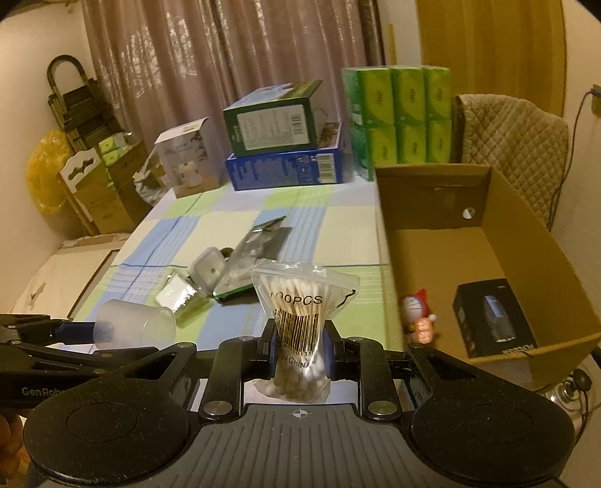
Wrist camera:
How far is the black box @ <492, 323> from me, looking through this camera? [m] Around 0.266 m.
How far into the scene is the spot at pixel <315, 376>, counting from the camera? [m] Close to 0.124 m.
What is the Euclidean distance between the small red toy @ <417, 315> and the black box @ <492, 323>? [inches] Approximately 3.8 in.
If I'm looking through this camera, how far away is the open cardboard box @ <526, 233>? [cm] It's 28.9 cm away.
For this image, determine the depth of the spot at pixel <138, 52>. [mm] Estimated at 1208 mm.
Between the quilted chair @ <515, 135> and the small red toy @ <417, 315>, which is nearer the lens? The small red toy is closer to the camera.
